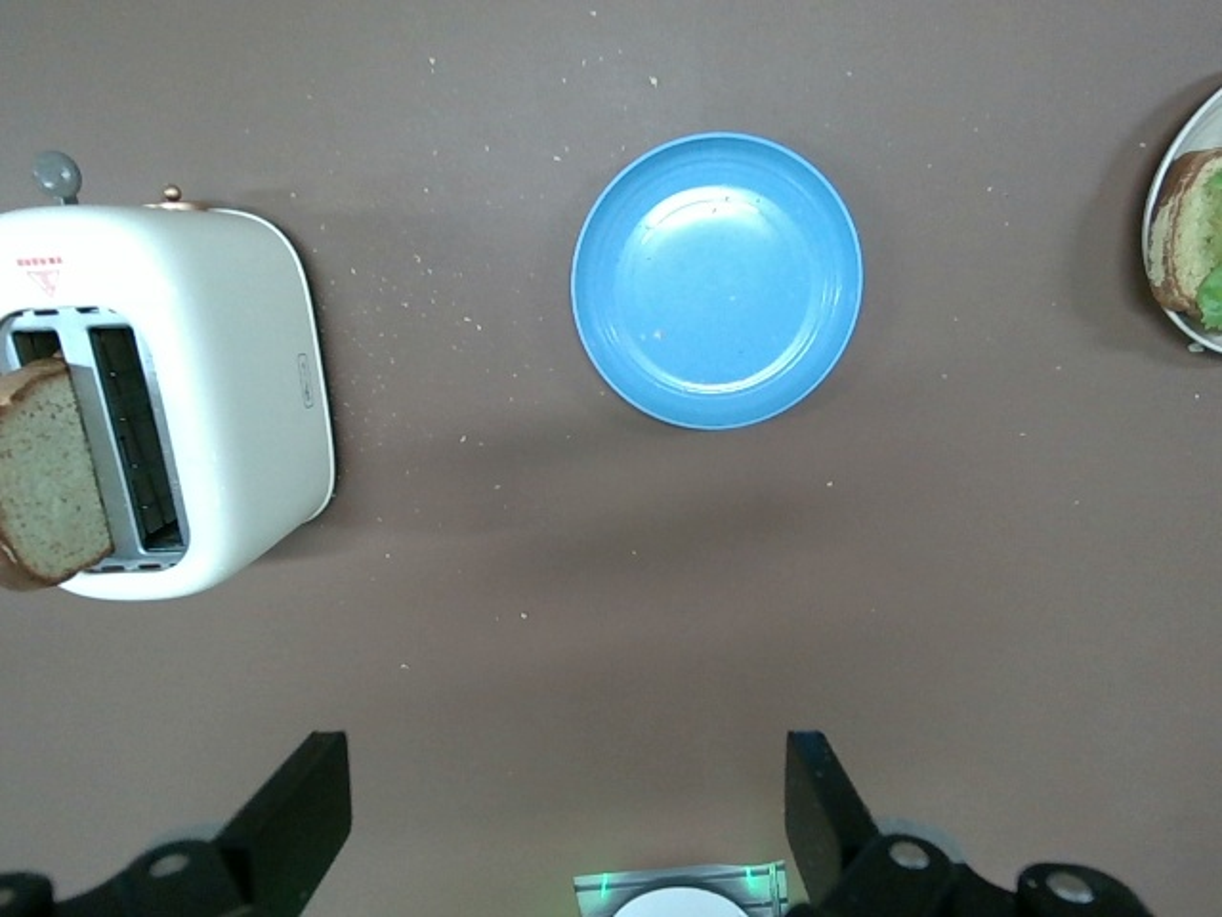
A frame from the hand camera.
The estimated width of the plate near 718,253 is 0.199m.
The picture puts the plate near 718,253 at a depth of 0.516m.
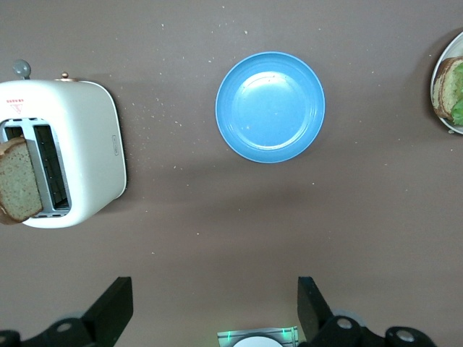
The estimated width of the blue plate near 270,97 is 0.198m.
The picture puts the blue plate near 270,97 at a depth of 0.519m.
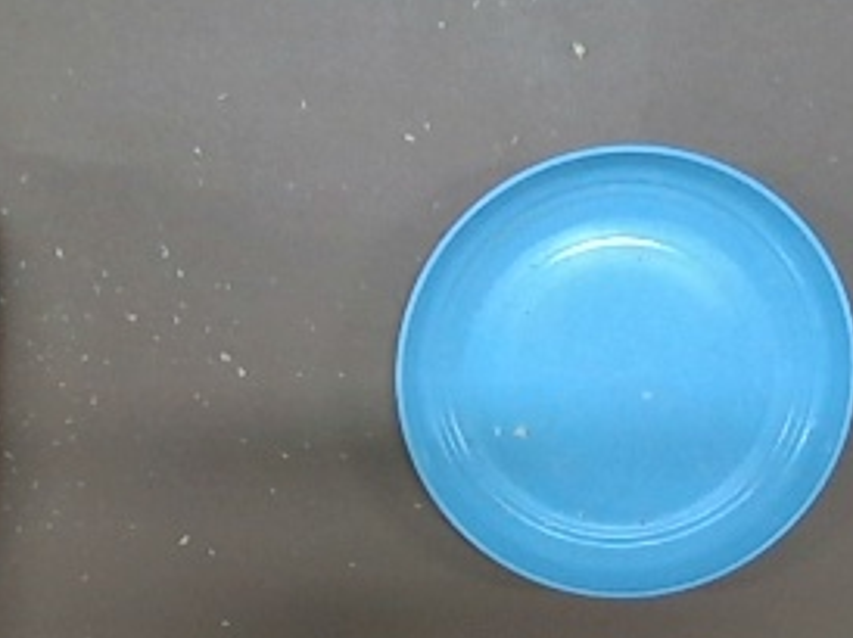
The picture puts the blue plate near 624,378 at a depth of 0.541m.
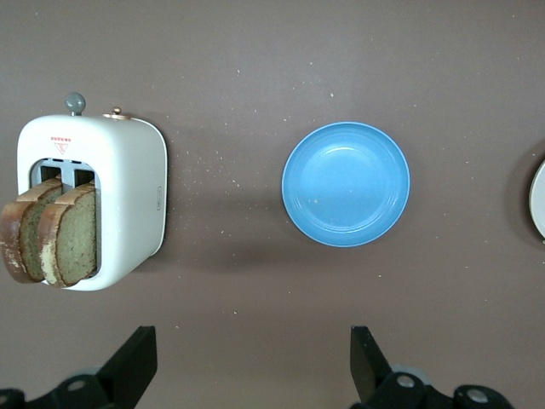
The picture puts the blue plate near 345,179 at a depth of 0.531m.
